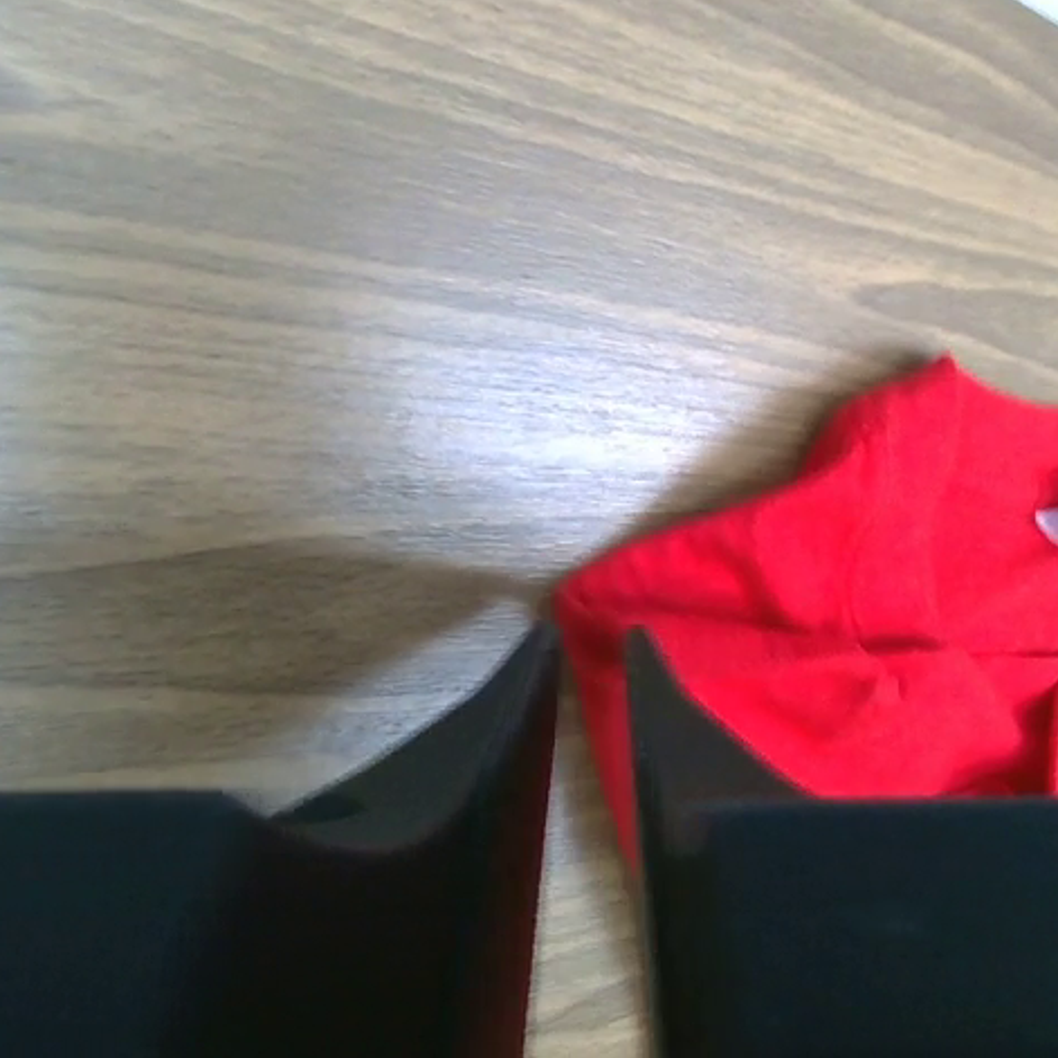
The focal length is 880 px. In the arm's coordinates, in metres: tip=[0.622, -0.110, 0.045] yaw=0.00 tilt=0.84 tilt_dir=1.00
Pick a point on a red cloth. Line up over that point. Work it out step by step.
Red cloth: at (874, 621)
Where the gripper would land: (539, 616)
Offset right in the image ~ 0.078 m
Offset up in the image ~ -0.011 m
Image right, in the arm's axes = (cos(yaw), sin(yaw)) = (cos(0.00), sin(0.00)) = (1.000, 0.000)
Image up, in the arm's axes = (-sin(yaw), cos(yaw)) = (0.000, 1.000)
Move = offset right * image right + offset up * image up = 0.078 * (1.000, 0.000) + (-0.011) * (0.000, 1.000) = (0.078, -0.011) m
Target = tip + move = (0.622, -0.110) + (0.078, -0.011) = (0.700, -0.121) m
Length of the move = sqrt(0.078**2 + (-0.011)**2) = 0.079 m
Lined up to begin with (within 0.02 m)? 0.079 >= 0.02, so no
